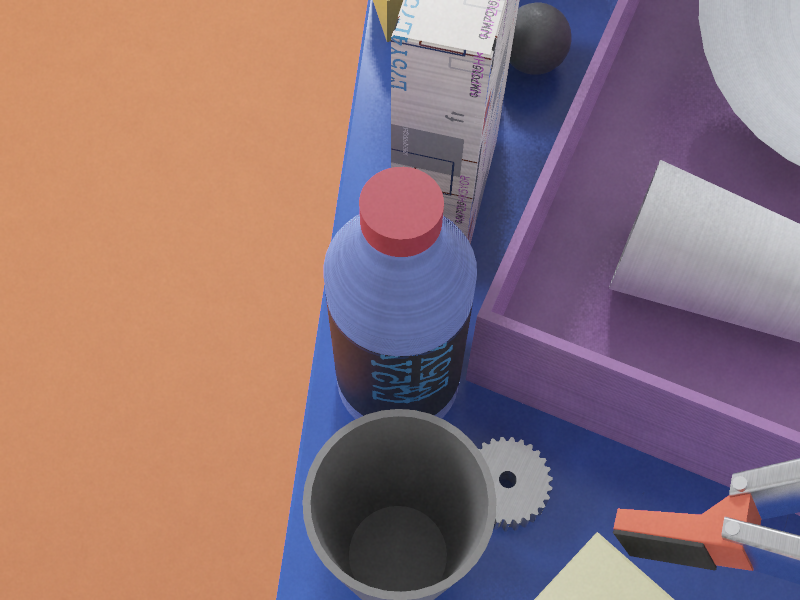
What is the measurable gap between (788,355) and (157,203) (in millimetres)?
1196

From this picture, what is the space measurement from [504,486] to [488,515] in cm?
10.7

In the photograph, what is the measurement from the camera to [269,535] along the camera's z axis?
4.361 ft

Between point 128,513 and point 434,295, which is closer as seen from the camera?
point 434,295

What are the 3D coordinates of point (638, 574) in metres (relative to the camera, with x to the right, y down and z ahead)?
(0.075, 0.087, 0.320)

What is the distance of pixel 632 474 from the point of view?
0.49 m

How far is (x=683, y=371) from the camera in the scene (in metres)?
0.51

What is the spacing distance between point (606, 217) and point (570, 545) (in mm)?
178

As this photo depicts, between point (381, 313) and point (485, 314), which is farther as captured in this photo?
point (485, 314)

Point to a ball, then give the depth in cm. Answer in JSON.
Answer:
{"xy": [540, 39], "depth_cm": 55.9}

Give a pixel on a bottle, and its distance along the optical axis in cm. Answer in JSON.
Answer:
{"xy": [399, 298], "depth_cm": 37.9}

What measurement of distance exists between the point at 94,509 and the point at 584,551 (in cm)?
112.9

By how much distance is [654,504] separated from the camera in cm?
48.0

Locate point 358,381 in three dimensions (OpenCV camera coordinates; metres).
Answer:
(-0.018, 0.036, 0.445)

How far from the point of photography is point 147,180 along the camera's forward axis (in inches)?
61.75

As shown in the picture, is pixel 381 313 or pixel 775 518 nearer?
pixel 381 313

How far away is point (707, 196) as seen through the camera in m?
0.48

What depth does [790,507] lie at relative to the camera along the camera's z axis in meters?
0.33

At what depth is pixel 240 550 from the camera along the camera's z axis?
1.32 metres
